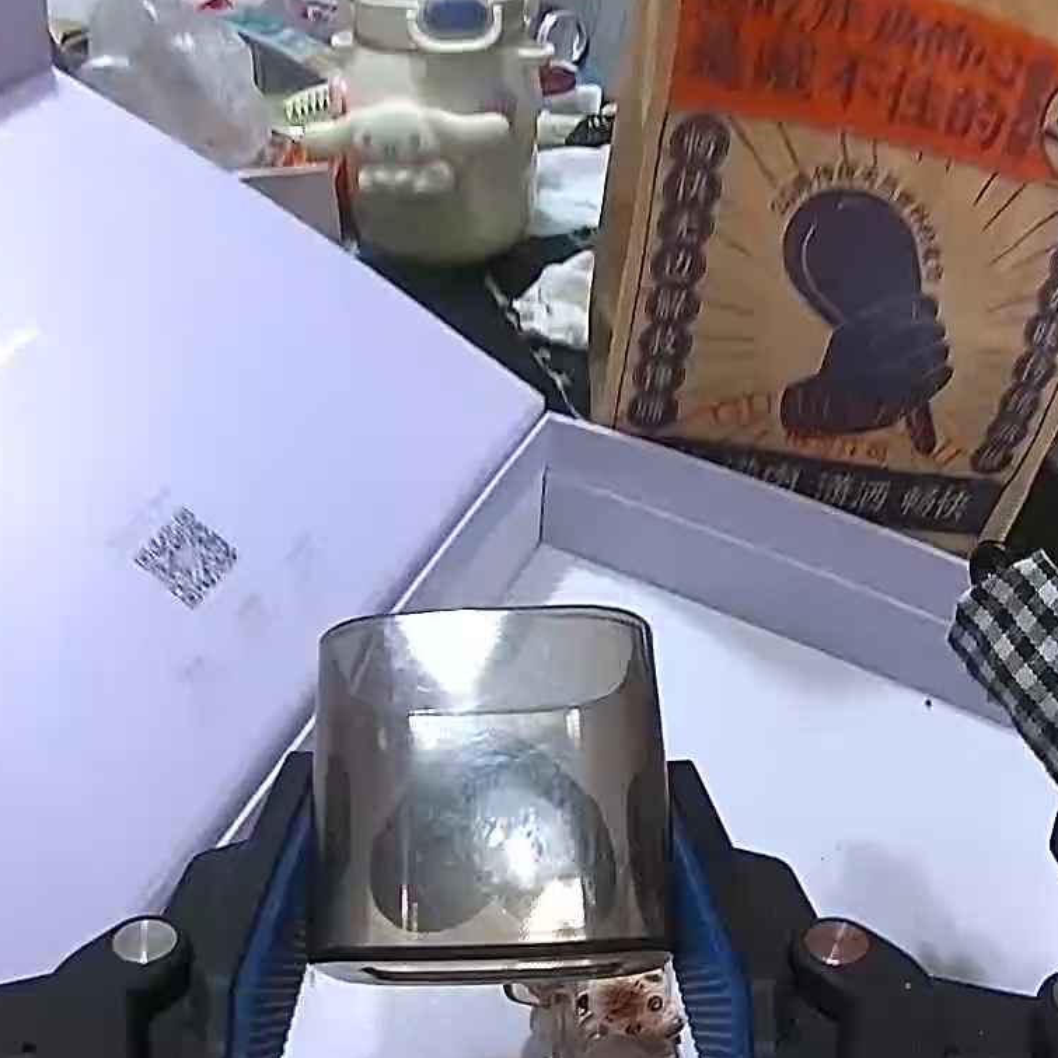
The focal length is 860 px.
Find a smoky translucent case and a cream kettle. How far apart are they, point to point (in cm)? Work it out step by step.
Smoky translucent case: at (486, 799), depth ≈ 9.4 cm
Cream kettle: at (444, 126), depth ≈ 34.0 cm
Gap in the image plane ≈ 21.3 cm
Depth gap = 34.0 − 9.4 = 24.6 cm
Straight-line distance = √(gap in the image plane² + depth gap²) = √(21.3² + 24.6²) = 32.5 cm
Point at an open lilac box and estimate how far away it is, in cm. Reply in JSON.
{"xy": [767, 533], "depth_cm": 24.4}
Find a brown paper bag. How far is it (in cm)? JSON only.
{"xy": [893, 210], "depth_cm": 19.5}
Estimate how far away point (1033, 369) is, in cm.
21.5
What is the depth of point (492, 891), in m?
0.089
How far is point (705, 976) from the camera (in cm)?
8.1
